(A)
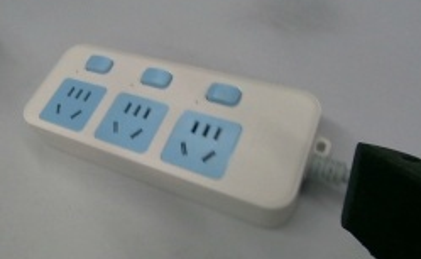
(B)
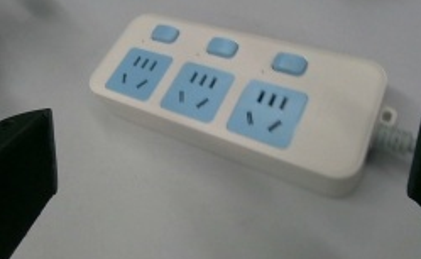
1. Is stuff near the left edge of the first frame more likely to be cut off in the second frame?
No.
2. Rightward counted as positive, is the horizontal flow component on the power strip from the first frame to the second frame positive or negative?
Positive.
